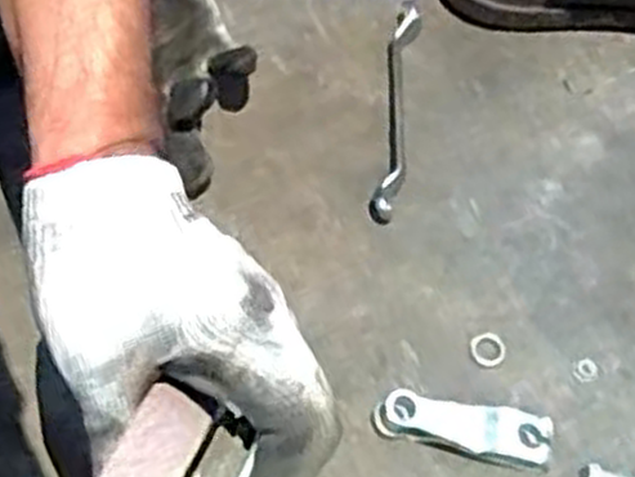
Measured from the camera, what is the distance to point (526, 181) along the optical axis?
0.608 metres

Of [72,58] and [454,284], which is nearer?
[72,58]

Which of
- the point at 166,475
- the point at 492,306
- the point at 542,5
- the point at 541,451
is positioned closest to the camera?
the point at 166,475

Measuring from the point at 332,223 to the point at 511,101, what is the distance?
150 millimetres

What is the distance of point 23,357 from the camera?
0.508 m

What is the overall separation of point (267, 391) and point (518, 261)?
29.2cm

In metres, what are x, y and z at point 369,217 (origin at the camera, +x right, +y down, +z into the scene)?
(0.029, -0.012, 0.580)

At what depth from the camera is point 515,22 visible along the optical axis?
2.216ft

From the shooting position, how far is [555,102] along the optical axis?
0.646 metres

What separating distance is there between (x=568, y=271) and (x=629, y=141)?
106mm

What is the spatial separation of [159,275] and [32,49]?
3.71 inches

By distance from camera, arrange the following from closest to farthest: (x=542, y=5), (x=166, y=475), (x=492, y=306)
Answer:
(x=166, y=475), (x=492, y=306), (x=542, y=5)

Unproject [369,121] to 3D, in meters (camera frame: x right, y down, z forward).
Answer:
(0.031, -0.071, 0.620)

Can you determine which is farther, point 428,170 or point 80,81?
point 428,170

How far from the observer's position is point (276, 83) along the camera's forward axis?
0.626 metres

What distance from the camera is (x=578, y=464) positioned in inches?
20.51

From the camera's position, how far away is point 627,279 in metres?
0.586

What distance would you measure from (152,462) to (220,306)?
57 millimetres

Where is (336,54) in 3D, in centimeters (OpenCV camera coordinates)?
(1.2, -11.7, 64.3)

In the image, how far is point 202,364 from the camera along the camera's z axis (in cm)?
32.8

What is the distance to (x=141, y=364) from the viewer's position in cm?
33.3

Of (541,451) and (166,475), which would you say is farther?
(541,451)

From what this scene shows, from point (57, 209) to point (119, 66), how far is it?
5.4 cm
